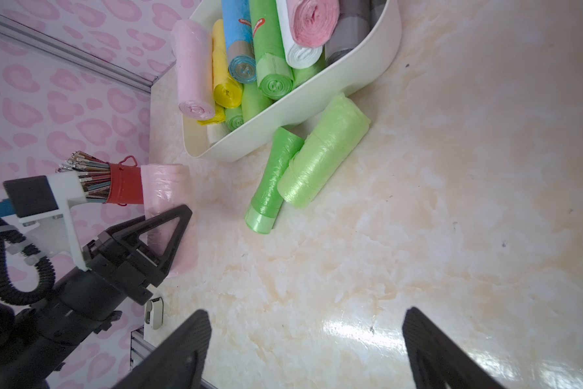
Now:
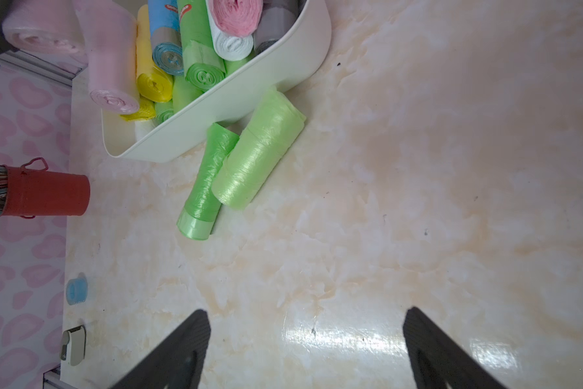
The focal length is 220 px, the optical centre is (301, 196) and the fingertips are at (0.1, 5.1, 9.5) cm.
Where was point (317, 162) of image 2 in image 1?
[381, 165]
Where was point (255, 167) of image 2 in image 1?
[319, 169]
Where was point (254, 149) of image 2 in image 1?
[320, 152]
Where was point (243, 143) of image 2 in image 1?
[309, 147]
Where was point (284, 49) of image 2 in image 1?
[355, 58]
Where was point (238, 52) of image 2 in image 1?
[306, 60]
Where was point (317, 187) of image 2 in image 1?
[380, 190]
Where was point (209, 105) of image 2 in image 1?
[278, 112]
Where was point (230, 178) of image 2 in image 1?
[296, 180]
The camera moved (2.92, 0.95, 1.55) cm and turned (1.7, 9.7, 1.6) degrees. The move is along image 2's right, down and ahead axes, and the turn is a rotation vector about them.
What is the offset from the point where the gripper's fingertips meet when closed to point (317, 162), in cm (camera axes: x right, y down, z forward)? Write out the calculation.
Same point in image 1: (381, 165)
Lens distortion: small
Without the rotation = (381, 165) rotated by (-1.7, -9.7, -1.6) degrees = (340, 171)
Parallax in x = 340 - 317 = 23 px
Pixels from centre = 340 - 301 = 39 px
Depth = (focal length * move right - pixels from centre * move ahead) / parallax = (220 * 2.92 - 39 * 1.55) / 23 = (642.4 - 60.45) / 23 = 581.95 / 23 = 25.3 cm
Right of the camera ~ 1.8 cm
Down from the camera ~ -3.6 cm
From the fingertips = (right, down, depth) - fingertips = (1.8, -3.6, 25.3) - (0.1, 5.1, 9.5) = (1.7, -8.7, 15.8) cm
Between the fingers? no
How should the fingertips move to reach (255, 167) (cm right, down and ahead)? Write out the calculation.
Same point in image 1: (319, 169)
Lens distortion: small
Without the rotation = (319, 169) rotated by (-1.7, -9.7, -1.6) degrees = (281, 176)
Parallax in x = 281 - 255 = 26 px
Pixels from centre = 281 - 301 = -20 px
Depth = (focal length * move right - pixels from centre * move ahead) / parallax = (220 * 2.92 - (-20) * 1.55) / 26 = (642.4 - (-31)) / 26 = 673.4 / 26 = 25.9 cm
Right of the camera ~ -5.5 cm
Down from the camera ~ -3.2 cm
From the fingertips = (right, down, depth) - fingertips = (-5.5, -3.2, 25.9) - (0.1, 5.1, 9.5) = (-5.6, -8.3, 16.4) cm
Between the fingers? no
